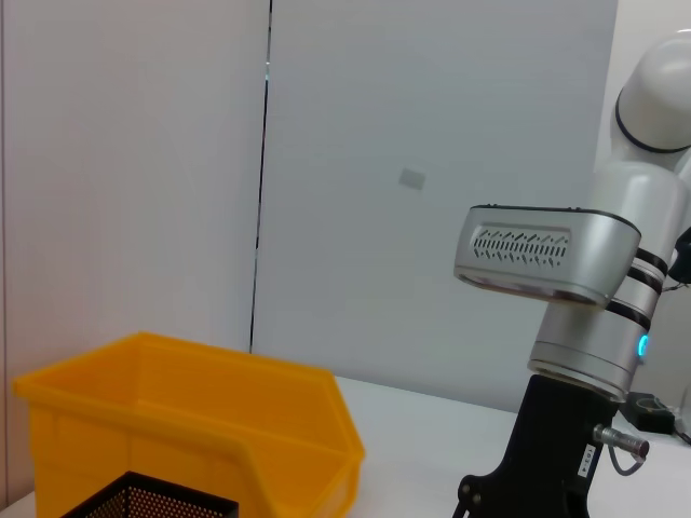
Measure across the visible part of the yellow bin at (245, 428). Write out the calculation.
Real size ≈ 23.2 cm
Opposite edges: (30, 425), (353, 425)
Size in the image = 353 − 30 = 323 px
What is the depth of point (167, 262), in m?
0.688
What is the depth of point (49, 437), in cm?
45.6
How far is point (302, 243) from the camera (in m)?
0.859
